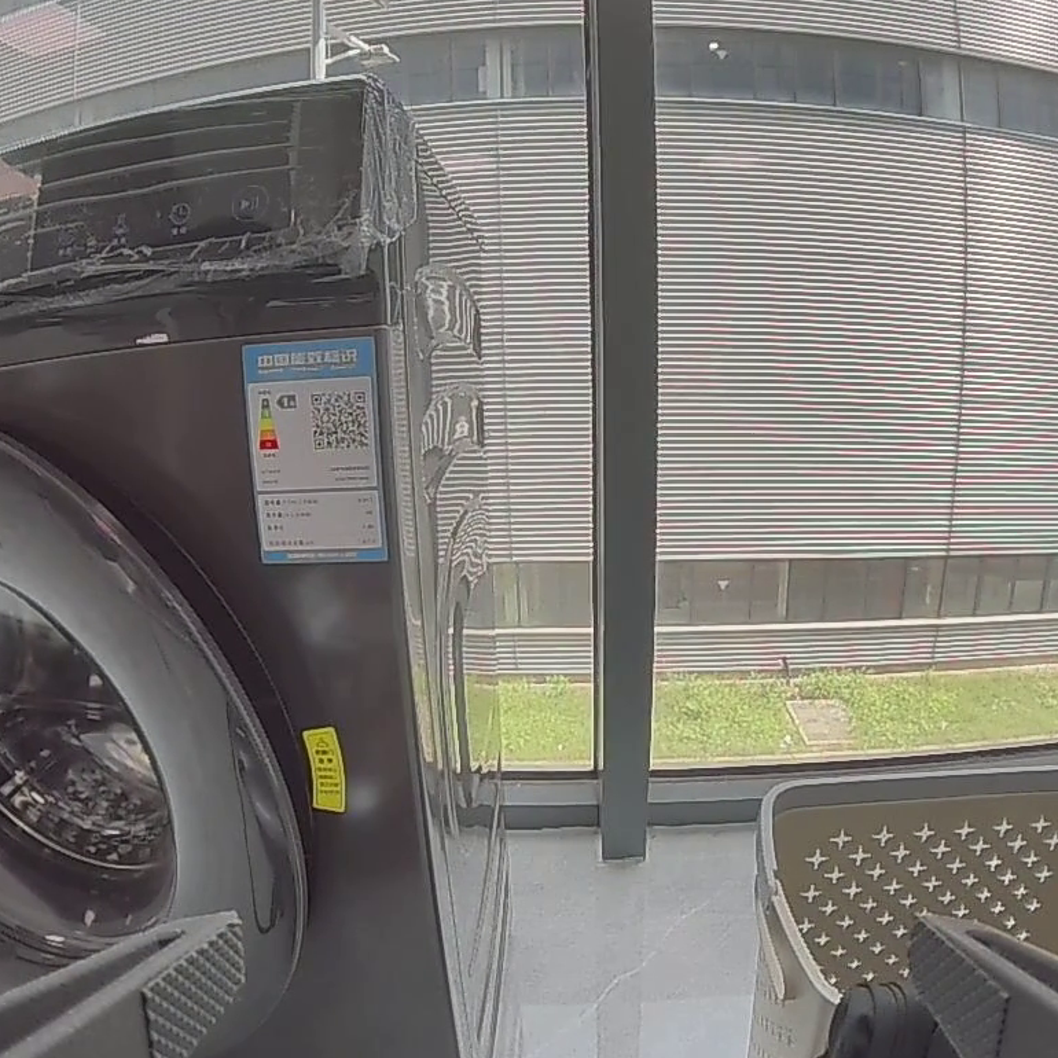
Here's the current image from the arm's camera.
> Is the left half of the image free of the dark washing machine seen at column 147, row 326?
No.
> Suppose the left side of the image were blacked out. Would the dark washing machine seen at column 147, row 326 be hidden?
Yes.
